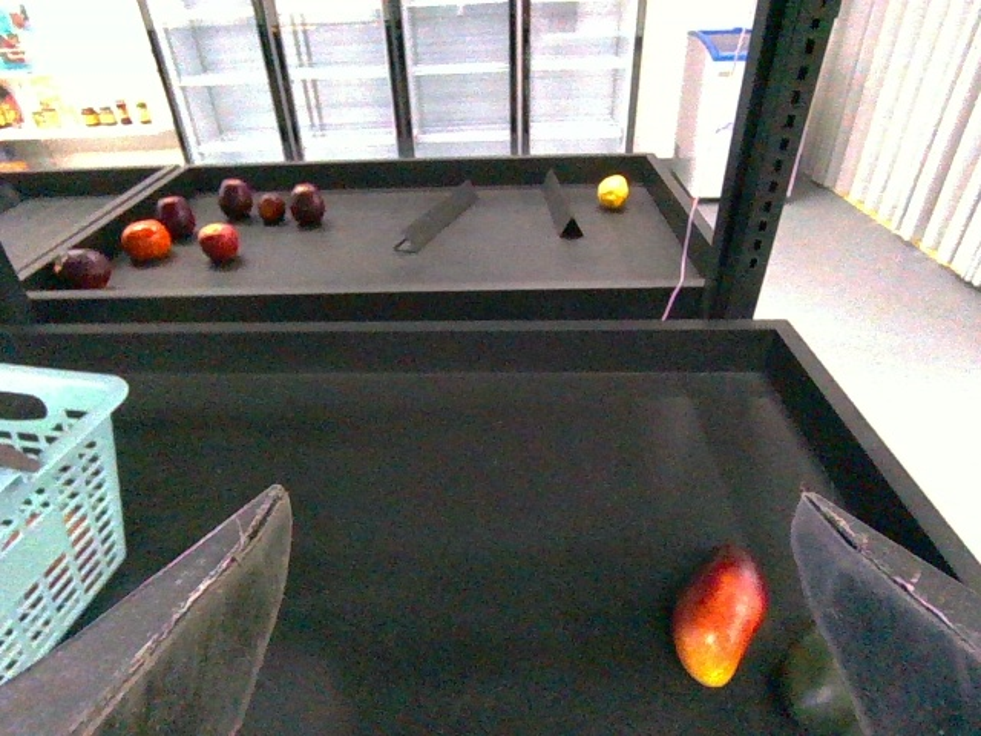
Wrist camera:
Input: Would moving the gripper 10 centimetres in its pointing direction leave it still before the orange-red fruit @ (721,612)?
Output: Yes.
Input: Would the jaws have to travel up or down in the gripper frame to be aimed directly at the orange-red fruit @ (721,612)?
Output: Down.
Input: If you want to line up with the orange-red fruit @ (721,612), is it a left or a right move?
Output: Right.
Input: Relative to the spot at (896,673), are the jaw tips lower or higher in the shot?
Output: Higher.
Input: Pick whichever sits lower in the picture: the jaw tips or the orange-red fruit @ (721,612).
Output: The orange-red fruit @ (721,612).
